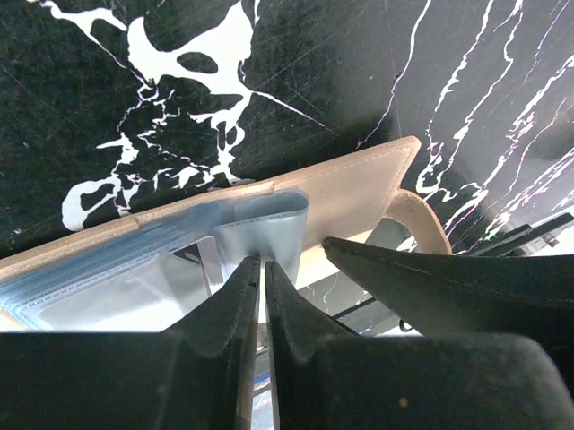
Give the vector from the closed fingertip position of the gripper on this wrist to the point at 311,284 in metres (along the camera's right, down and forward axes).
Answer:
(0.025, 0.022, 0.079)

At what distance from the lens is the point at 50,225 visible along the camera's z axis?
0.332ft

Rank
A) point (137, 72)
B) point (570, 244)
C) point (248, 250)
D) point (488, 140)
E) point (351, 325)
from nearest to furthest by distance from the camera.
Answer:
point (137, 72) → point (248, 250) → point (488, 140) → point (351, 325) → point (570, 244)

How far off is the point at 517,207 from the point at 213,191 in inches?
10.71

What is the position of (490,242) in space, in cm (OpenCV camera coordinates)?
(18.1, 2.4, 35.3)

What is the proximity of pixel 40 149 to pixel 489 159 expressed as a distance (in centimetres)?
20.4

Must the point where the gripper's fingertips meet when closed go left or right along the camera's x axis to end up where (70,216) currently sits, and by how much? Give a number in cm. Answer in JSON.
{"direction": "left", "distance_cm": 4.9}

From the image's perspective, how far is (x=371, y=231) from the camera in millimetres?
208

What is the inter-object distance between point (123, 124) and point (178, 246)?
0.135ft

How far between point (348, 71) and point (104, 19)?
0.065m

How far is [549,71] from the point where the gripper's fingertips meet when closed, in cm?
14.3

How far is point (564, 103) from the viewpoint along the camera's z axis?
19.7cm

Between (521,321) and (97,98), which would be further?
(521,321)

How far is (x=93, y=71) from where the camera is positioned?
0.076 metres

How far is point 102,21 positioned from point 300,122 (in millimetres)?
61

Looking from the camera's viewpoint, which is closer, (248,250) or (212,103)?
(212,103)

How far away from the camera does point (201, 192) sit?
4.74 inches

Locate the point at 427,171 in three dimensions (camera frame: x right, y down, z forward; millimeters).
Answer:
(65, -20, 185)

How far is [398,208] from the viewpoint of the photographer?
0.180 m

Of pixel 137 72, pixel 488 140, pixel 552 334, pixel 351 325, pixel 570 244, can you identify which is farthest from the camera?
pixel 570 244

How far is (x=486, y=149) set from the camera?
195 mm

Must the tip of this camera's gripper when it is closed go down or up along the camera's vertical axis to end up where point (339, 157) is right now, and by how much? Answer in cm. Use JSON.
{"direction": "up", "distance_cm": 4.0}

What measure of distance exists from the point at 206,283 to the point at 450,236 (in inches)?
8.28

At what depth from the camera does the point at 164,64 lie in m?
0.083

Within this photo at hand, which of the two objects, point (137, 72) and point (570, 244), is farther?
point (570, 244)

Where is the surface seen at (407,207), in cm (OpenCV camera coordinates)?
(5.4, -0.3, 17.8)

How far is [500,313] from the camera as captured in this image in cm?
11.7
